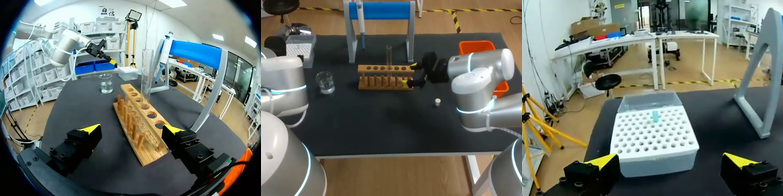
Prompt: Measure how much further back point (666, 57) is relative to the tip box at (652, 137).
Response: 298cm

Prompt: Measure how much further back point (745, 141) is relative to point (774, 86).
Response: 5cm

Prompt: Measure how much further back point (561, 157) is relative to point (614, 102).
Response: 69cm

Prompt: What is the true 3D distance from the tip box at (652, 137) to point (561, 157)?
Response: 140cm

Prompt: In this image, is point (601, 64) over 600cm away from the camera?
Response: no

